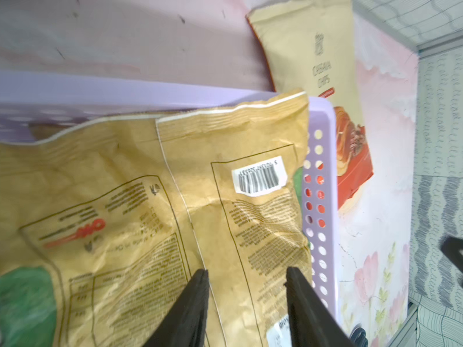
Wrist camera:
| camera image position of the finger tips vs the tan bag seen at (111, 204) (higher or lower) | lower |
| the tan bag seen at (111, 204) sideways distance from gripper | 75mm left |
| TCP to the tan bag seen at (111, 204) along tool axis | 25mm |
